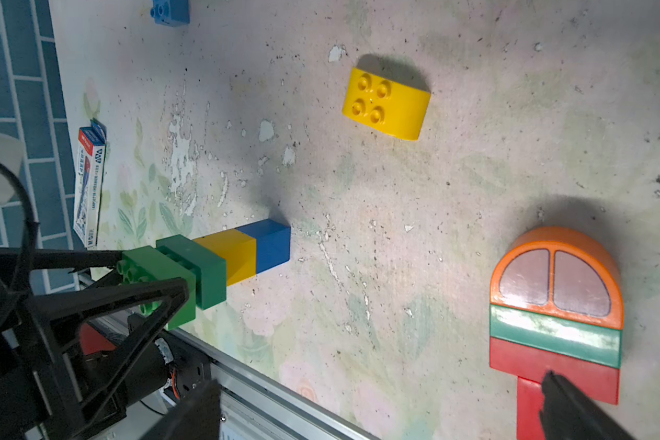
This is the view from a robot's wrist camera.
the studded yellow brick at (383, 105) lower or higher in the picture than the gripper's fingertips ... Higher
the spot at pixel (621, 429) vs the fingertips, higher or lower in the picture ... Lower
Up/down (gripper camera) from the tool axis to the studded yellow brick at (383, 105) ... Up
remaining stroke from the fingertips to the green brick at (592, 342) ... 6.2 cm
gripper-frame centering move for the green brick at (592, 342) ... Right by 10.7 cm, down by 5.1 cm
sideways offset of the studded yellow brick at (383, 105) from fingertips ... Right by 0.6 cm
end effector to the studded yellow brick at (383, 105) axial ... 17.1 cm
